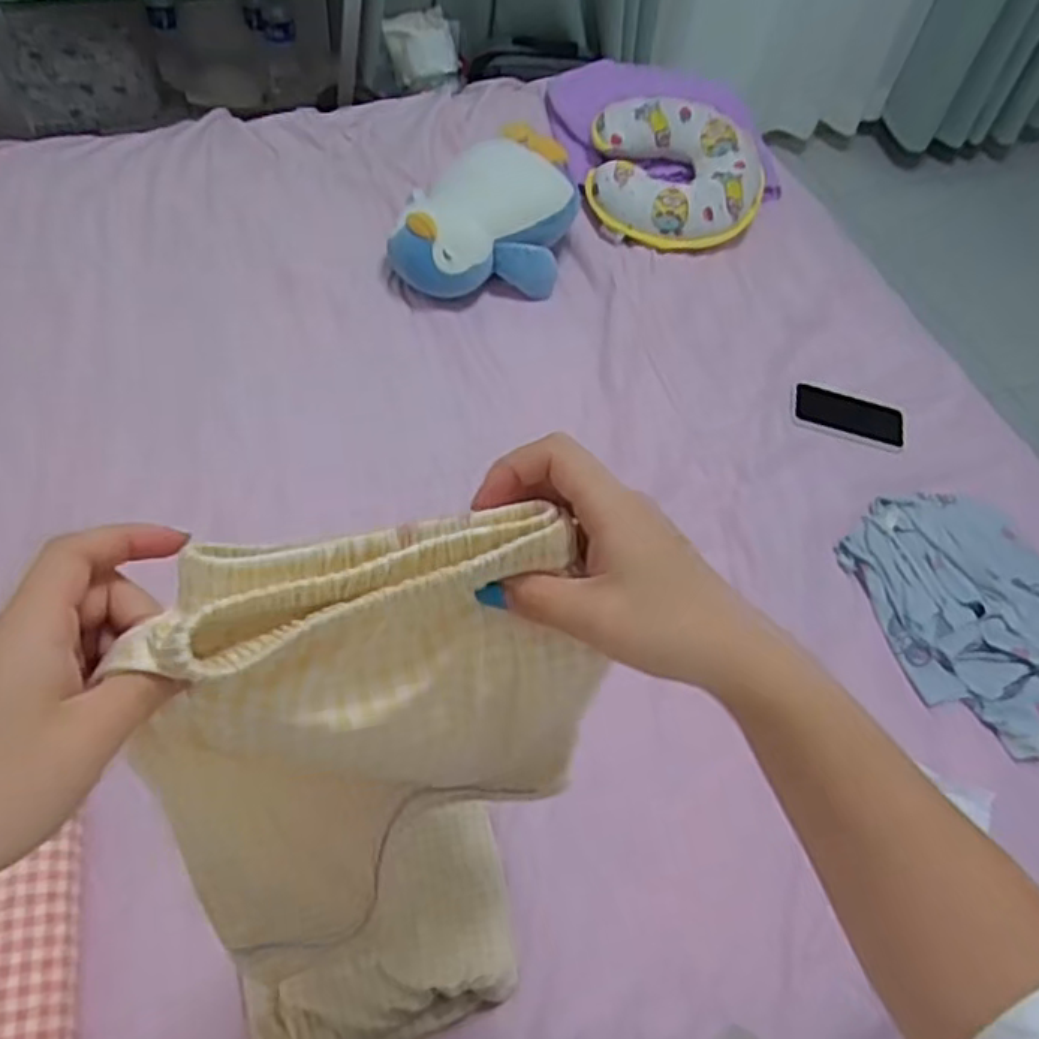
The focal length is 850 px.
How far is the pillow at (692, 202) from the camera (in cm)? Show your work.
Opposite edges: (584, 181), (765, 181)
True size ≈ 28.2 cm
Apparent size = 765 - 584 = 181 px
Depth = focal length · true size / apparent size = 850 · 28.2 / 181 = 132.4 cm
